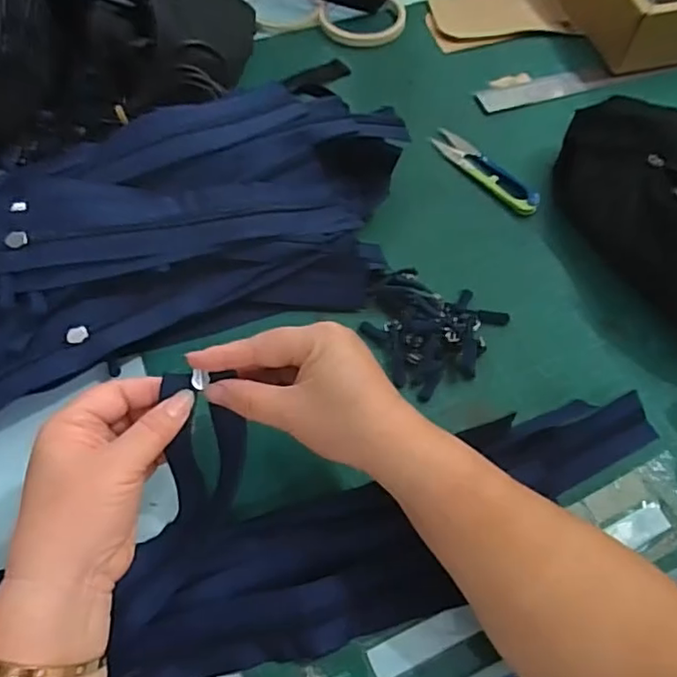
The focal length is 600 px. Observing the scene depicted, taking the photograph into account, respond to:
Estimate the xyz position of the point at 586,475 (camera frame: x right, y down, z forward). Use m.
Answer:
(0.170, 0.094, 0.393)

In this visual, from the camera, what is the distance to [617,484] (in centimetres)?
39.6

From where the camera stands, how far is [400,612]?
35.3 cm

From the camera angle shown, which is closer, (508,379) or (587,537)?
(587,537)

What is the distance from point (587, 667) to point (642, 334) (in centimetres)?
25.2

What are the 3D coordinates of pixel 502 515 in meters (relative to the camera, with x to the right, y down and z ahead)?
(0.086, 0.092, 0.300)

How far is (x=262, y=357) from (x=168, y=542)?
0.453 feet

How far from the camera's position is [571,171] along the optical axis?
1.636 feet

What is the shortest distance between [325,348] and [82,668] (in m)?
0.199

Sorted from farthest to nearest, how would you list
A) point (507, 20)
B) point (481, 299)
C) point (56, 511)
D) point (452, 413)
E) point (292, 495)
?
point (507, 20), point (481, 299), point (452, 413), point (292, 495), point (56, 511)

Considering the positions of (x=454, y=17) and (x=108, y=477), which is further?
(x=454, y=17)

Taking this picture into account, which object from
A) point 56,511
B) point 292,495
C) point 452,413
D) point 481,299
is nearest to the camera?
point 56,511

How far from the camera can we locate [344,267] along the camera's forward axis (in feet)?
1.522

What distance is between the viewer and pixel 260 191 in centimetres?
45.1

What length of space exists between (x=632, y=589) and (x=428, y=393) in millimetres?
185

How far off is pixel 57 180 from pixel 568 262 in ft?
1.277

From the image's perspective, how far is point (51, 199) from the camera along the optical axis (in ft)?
1.365

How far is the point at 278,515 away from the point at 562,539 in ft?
0.547

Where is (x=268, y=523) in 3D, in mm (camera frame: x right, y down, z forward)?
(-42, 113, 360)

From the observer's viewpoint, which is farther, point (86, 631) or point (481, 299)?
point (481, 299)

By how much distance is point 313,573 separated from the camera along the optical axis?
1.141 ft

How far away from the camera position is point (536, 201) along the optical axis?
51.4 cm

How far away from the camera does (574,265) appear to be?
484 millimetres
